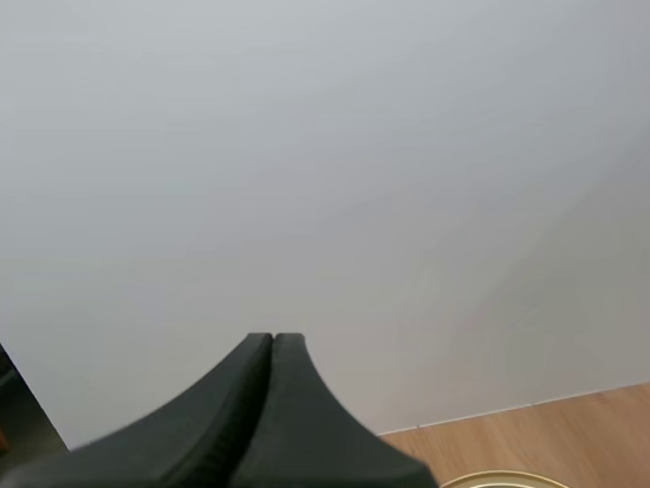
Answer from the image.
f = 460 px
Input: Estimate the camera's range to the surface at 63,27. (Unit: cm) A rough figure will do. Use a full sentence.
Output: The distance between the lens and the surface at 63,27 is 41cm.
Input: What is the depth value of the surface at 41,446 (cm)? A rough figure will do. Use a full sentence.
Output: The camera sees the surface at 41,446 at a depth of 261cm.
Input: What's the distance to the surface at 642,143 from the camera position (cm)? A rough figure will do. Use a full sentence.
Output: From where the picture was taken, the surface at 642,143 is about 44cm away.
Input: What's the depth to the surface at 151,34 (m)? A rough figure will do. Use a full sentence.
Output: The estimated depth of the surface at 151,34 from the camera is 0.42m.
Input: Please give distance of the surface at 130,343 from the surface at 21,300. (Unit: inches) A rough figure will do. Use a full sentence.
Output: Taking depth into account, the surface at 130,343 and the surface at 21,300 are 5in apart.
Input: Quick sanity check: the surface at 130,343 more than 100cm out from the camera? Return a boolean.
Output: false
